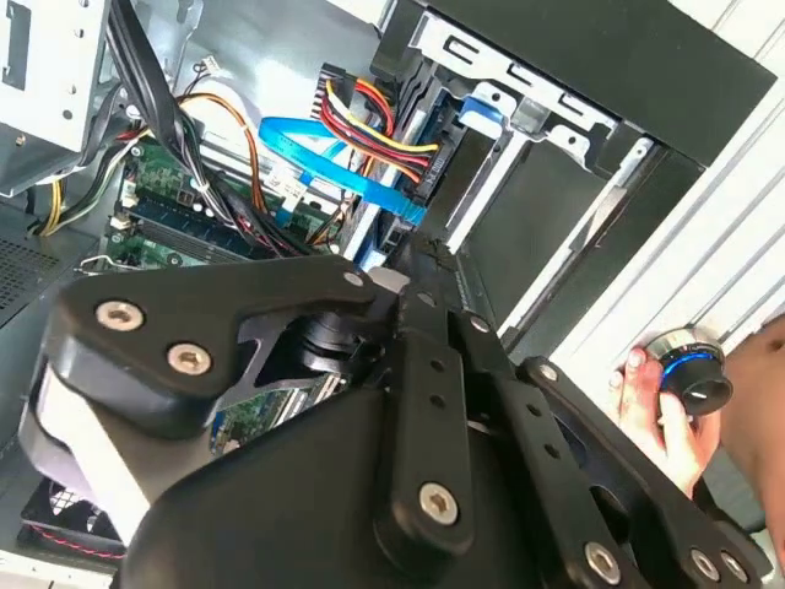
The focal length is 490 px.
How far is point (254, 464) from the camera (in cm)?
6.4
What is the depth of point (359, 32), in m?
0.310
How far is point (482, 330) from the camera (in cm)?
13.0
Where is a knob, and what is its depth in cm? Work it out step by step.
Location: (691, 356)
Endpoints: (677, 329), (706, 412)
Span in the image = sqrt((706 - 677)**2 + (412 - 329)**2) = 88 px
Actual span ~ 7.6 cm
Depth = focal length * actual span / span in the image = 490 * 7.6 / 88 = 42.3 cm
